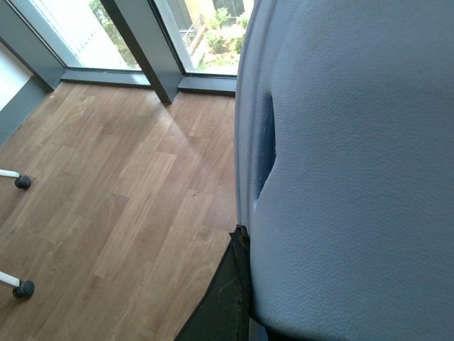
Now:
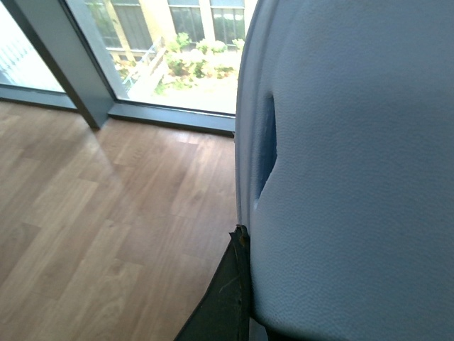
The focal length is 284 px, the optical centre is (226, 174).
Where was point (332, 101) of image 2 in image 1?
moved
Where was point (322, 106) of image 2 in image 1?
moved
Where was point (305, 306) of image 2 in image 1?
on the gripper
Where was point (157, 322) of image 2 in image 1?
hidden
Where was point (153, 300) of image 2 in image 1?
hidden
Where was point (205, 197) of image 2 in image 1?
hidden
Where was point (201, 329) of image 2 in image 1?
on the gripper
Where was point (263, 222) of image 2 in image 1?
on the gripper
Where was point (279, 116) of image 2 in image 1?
on the gripper
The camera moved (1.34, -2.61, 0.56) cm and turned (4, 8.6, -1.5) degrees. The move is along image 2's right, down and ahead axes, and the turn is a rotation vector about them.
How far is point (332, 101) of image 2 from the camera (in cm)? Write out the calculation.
Same point in image 1: it moved, so can't triangulate
Depth ≈ 6.2 cm
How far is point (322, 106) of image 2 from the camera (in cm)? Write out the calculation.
Same point in image 1: it moved, so can't triangulate
Depth ≈ 6.3 cm
